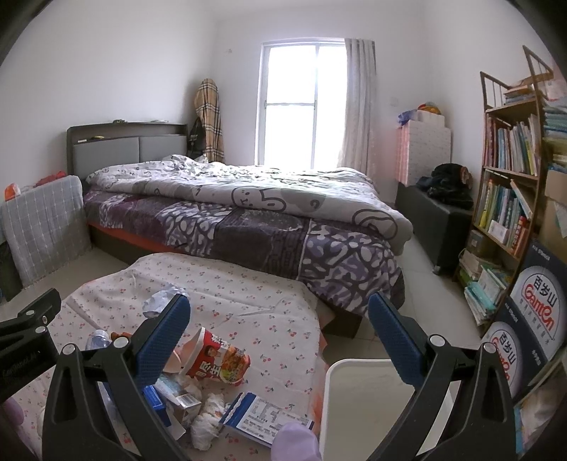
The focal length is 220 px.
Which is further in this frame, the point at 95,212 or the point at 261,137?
the point at 261,137

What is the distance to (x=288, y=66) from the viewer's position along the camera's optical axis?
219.6 centimetres

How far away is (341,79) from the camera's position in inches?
81.00

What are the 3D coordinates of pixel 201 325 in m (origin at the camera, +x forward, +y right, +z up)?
(0.377, -0.150, -0.173)

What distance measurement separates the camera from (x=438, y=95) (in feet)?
5.025

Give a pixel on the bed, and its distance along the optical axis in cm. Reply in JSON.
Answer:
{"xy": [248, 213], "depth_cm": 72.4}

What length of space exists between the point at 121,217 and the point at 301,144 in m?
2.239

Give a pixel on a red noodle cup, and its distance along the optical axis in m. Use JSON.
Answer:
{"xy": [215, 361], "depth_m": 0.250}

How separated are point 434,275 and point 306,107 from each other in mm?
2296

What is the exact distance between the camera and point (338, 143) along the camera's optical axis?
235.9cm

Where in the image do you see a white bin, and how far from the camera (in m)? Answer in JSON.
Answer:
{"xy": [358, 397], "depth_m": 0.308}

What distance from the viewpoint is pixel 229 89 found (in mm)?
2445

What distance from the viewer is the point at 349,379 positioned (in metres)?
0.315

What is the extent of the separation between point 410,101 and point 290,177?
185.9cm

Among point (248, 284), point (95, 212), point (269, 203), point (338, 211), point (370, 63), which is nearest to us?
point (248, 284)

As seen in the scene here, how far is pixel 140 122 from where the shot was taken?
1.604 meters

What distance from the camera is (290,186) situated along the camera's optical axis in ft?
2.523

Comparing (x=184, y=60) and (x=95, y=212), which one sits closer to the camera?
(x=95, y=212)

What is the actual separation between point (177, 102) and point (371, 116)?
7.383 ft

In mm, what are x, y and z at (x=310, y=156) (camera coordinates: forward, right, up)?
(2545, 382, 963)
